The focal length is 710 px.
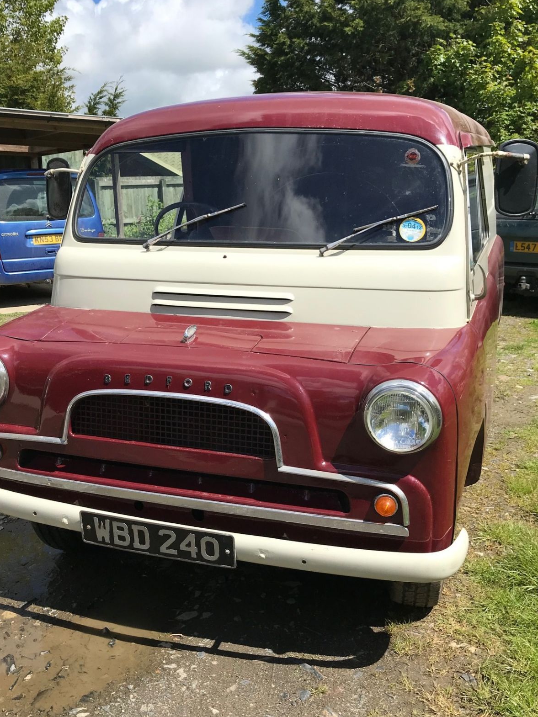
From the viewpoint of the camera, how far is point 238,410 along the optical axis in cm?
244

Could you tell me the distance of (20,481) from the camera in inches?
110

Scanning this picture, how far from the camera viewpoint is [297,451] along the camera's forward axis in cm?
238

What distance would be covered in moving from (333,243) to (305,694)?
5.99 feet

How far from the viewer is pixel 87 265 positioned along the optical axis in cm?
354

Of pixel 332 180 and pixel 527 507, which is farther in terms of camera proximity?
pixel 527 507

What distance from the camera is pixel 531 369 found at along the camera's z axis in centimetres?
668

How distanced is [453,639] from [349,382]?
1246 mm

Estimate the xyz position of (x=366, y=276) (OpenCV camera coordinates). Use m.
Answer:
(0.42, -0.35, 3.03)

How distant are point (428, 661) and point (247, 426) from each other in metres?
1.18

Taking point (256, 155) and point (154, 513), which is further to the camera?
point (256, 155)

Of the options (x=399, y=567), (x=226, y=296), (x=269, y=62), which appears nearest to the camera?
(x=399, y=567)

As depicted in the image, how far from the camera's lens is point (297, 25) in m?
25.4

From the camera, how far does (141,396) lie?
2534mm

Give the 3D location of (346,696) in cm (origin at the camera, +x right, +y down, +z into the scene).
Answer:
(28, 122, 255)

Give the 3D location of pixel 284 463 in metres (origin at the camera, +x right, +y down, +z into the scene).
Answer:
(0.05, 0.36, 2.40)

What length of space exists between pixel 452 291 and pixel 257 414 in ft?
3.62

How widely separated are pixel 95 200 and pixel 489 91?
1286cm

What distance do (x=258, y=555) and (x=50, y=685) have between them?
0.95 m

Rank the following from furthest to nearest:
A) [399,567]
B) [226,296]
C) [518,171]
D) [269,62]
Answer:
[269,62]
[518,171]
[226,296]
[399,567]

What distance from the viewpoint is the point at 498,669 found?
264cm

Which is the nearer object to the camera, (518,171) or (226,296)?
(226,296)

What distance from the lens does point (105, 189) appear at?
3.79m
